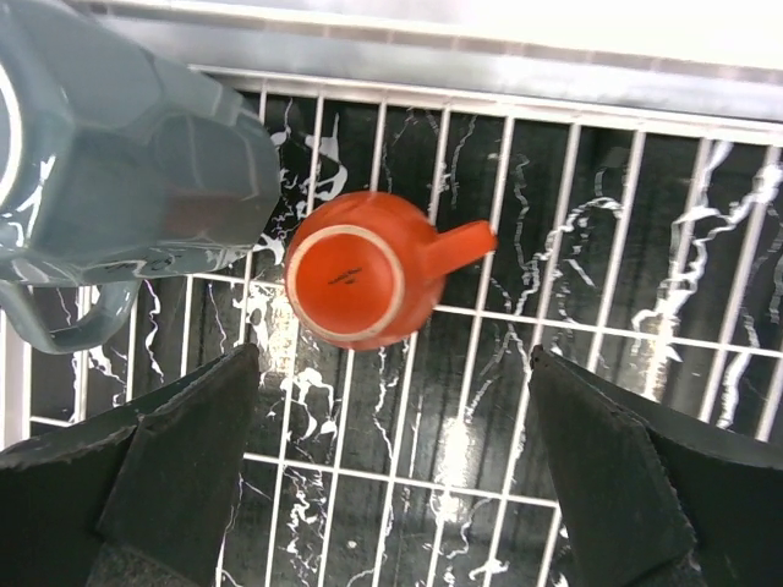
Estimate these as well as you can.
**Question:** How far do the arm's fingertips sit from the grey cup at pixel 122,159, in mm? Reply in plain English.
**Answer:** Straight-line range from the fingertips to the grey cup at pixel 122,159: 90 mm.

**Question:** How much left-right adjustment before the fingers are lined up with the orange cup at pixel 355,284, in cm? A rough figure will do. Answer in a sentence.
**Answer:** To be in line with the orange cup at pixel 355,284, the fingertips should slide 1 cm left.

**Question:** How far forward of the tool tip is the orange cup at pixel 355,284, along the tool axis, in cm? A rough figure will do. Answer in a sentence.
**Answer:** Depth-wise, along the approach, the orange cup at pixel 355,284 lies in front of the fingers by 2 cm.

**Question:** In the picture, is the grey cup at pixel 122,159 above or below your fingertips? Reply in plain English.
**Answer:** In the picture, the grey cup at pixel 122,159 is above the fingertips.

